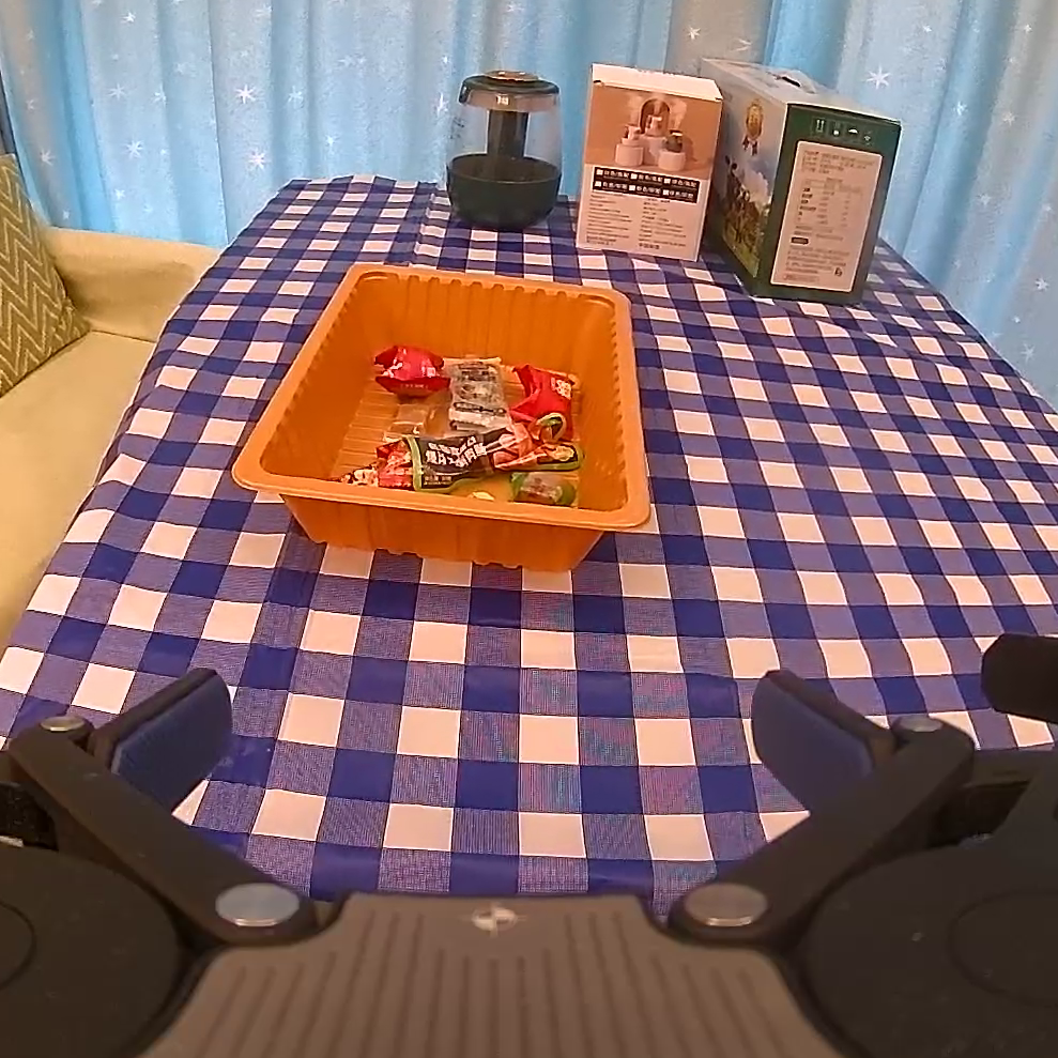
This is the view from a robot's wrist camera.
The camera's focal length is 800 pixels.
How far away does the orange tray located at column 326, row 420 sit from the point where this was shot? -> 19.7 in
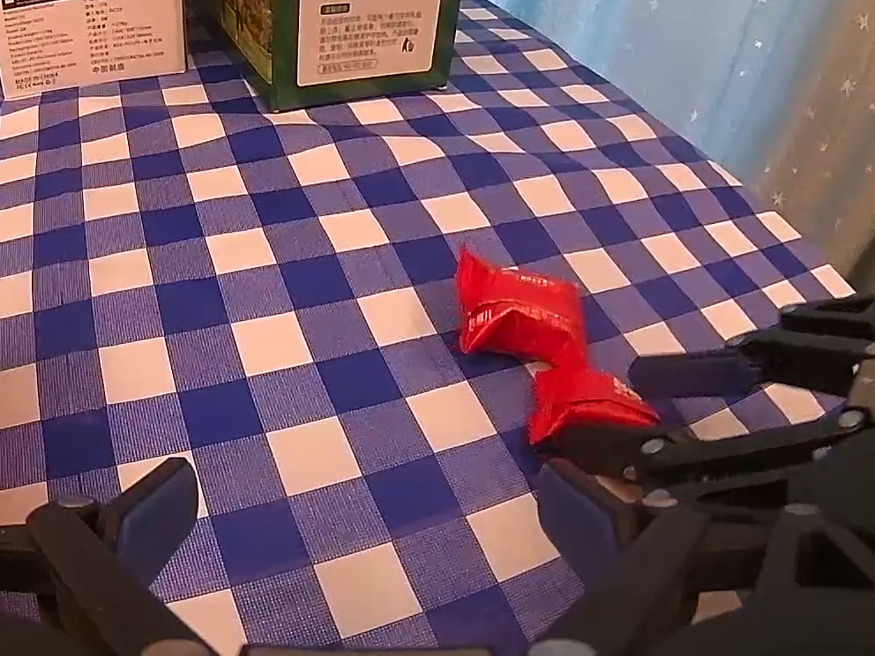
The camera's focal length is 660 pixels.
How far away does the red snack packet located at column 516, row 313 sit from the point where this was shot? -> 10.1 in
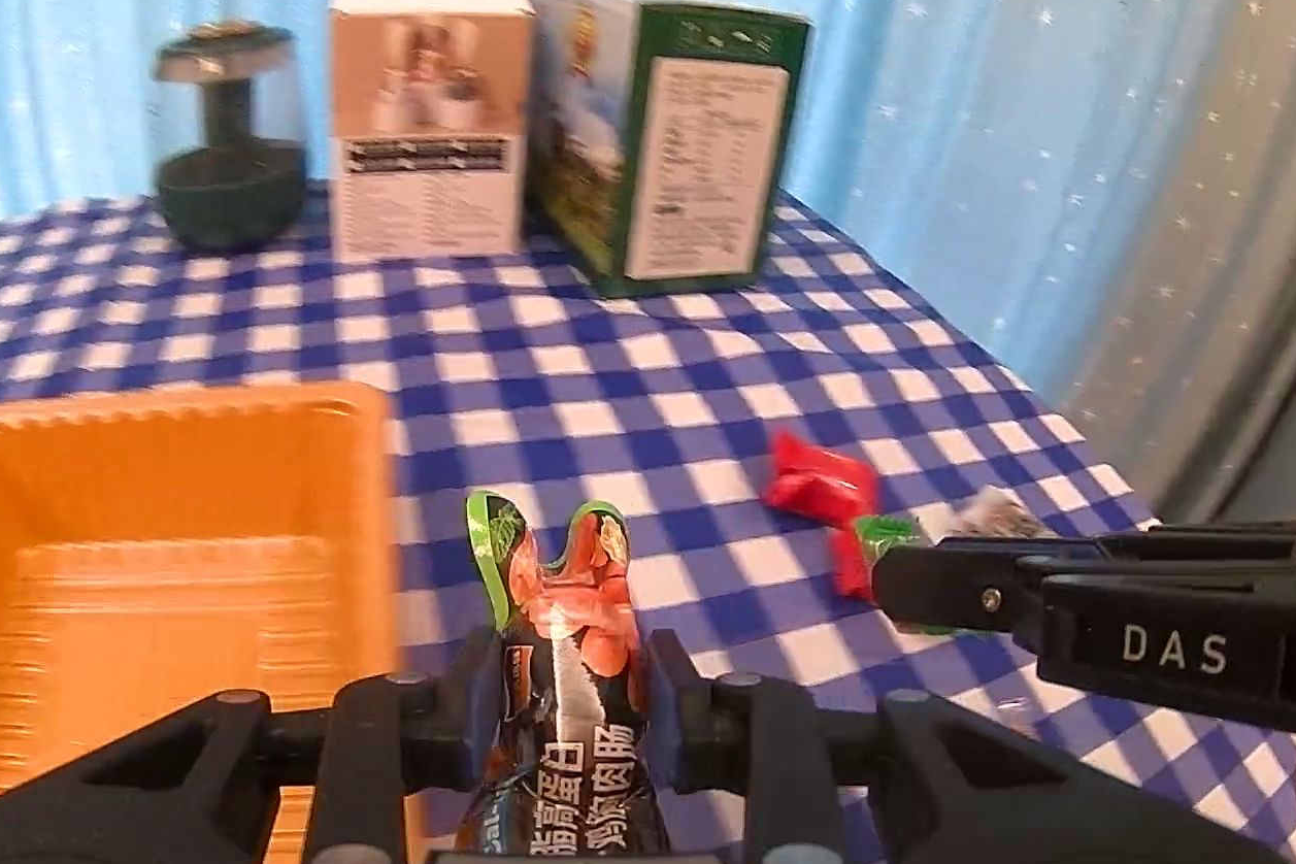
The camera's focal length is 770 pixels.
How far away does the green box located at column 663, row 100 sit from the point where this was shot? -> 16.7 in
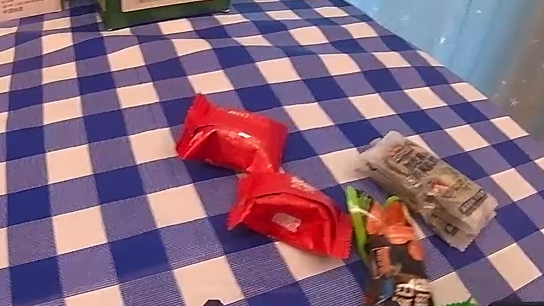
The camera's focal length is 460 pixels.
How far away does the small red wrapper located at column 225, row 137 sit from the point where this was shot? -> 10.1 in
